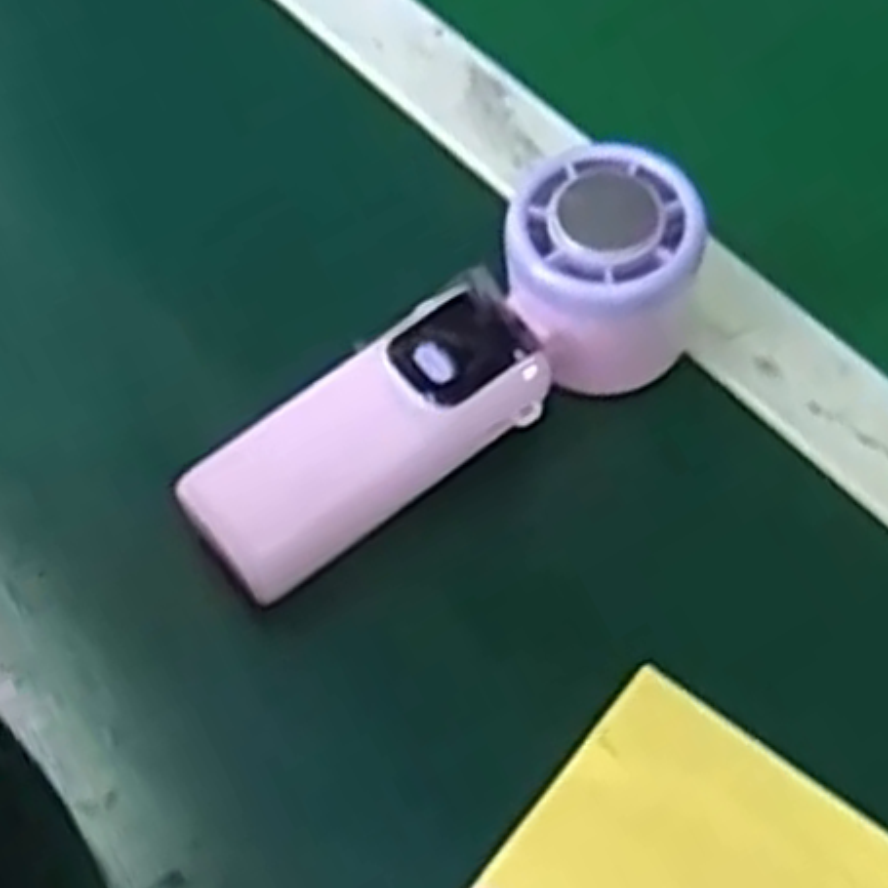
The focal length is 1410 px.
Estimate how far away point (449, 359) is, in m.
0.37
